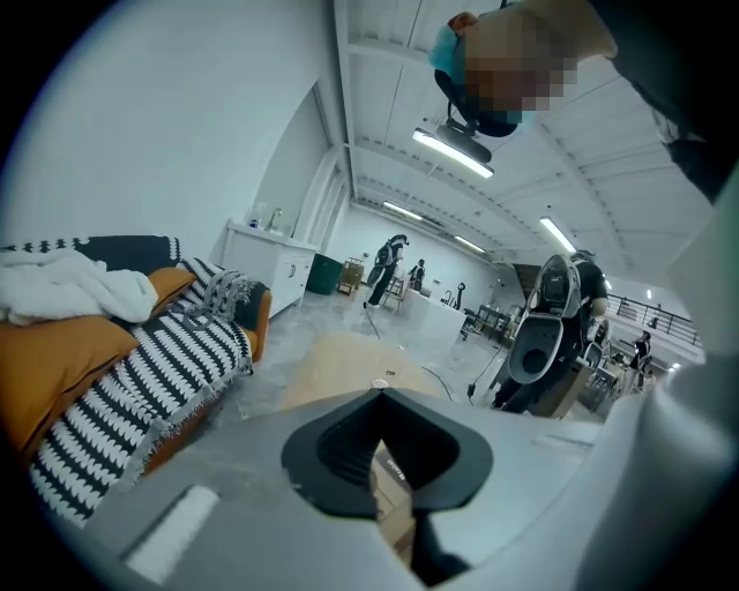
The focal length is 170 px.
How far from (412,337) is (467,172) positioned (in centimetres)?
292.4

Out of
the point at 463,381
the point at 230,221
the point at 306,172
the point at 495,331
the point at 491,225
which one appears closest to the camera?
the point at 230,221

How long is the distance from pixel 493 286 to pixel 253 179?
5.814 metres

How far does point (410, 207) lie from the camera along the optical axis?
429.8 centimetres

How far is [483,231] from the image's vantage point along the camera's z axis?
4.301 m

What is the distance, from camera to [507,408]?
3.365 ft

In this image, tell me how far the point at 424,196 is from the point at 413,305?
2.801m

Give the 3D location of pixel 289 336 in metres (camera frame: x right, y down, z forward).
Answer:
(-0.750, 0.315, 1.379)

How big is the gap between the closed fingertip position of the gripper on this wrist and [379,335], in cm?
207.3

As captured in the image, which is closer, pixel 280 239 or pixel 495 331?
pixel 280 239

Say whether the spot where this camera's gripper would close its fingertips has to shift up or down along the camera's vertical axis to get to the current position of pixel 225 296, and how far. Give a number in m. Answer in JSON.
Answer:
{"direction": "up", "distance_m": 0.069}

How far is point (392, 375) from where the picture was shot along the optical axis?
2.021 feet

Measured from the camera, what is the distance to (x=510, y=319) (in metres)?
4.138

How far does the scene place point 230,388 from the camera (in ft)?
2.228

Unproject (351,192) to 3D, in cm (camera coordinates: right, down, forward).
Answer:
(-70.4, -294.3, 430.8)

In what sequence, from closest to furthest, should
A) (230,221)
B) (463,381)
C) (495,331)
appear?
1. (230,221)
2. (463,381)
3. (495,331)

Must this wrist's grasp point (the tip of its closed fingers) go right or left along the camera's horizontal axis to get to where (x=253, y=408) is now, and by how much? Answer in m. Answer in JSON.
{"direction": "left", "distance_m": 0.599}

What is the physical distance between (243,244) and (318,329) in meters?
1.040

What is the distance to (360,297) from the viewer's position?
3897 mm

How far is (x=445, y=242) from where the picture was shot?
4.504 m

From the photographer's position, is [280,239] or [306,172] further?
[306,172]

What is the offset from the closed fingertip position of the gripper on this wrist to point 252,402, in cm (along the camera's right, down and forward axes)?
(-62.2, 45.2, 56.7)

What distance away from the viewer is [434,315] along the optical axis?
2730mm

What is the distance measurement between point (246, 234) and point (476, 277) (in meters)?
5.212

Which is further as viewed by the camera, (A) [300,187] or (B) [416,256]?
(B) [416,256]

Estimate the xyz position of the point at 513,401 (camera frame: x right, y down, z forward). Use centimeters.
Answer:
(102.3, 76.7, 100.8)

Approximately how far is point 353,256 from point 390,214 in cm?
155.2
